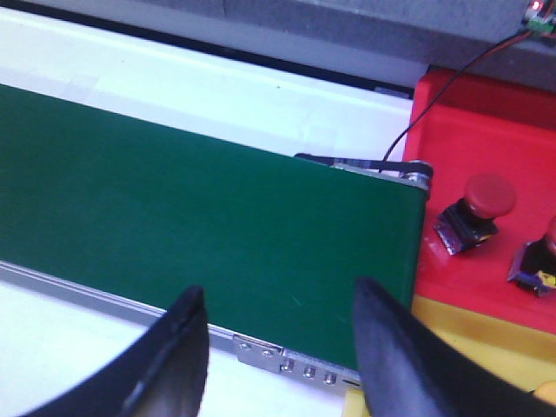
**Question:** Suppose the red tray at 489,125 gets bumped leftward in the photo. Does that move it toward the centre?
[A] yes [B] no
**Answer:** [A] yes

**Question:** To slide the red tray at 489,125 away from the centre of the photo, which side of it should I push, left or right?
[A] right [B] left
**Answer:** [B] left

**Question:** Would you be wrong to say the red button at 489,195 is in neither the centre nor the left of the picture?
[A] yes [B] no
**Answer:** [B] no

